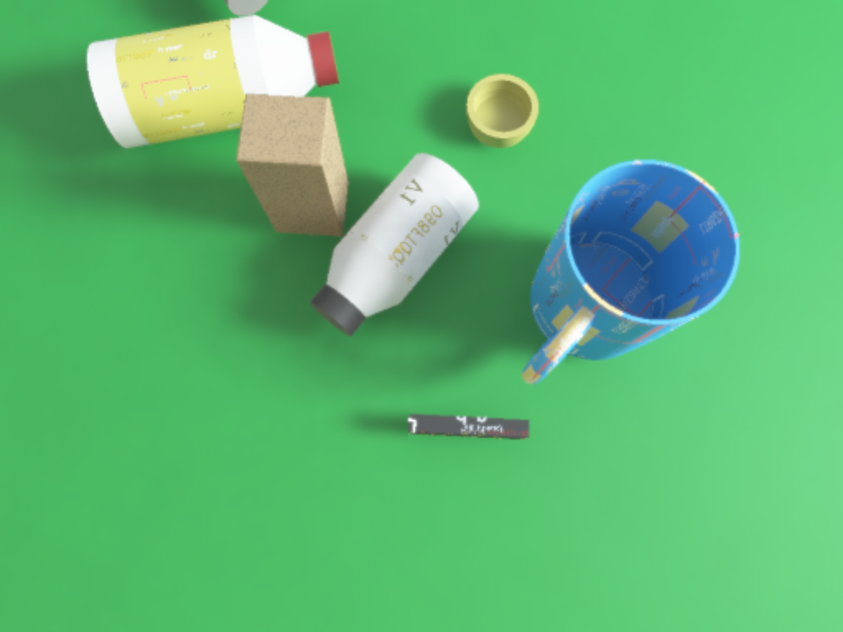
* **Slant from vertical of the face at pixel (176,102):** 36 deg
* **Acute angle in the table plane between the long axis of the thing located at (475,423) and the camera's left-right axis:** 3 deg
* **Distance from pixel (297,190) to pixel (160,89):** 10.4 cm
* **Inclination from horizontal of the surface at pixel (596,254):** 1 deg
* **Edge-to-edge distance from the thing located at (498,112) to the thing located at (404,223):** 4.4 cm
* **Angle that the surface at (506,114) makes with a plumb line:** 90 deg
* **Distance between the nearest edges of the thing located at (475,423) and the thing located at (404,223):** 5.3 cm
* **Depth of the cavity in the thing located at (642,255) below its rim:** 10.1 cm
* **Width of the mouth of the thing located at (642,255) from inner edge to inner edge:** 7.5 cm
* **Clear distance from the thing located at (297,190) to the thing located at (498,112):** 8.3 cm
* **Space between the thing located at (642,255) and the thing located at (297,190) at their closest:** 11.7 cm
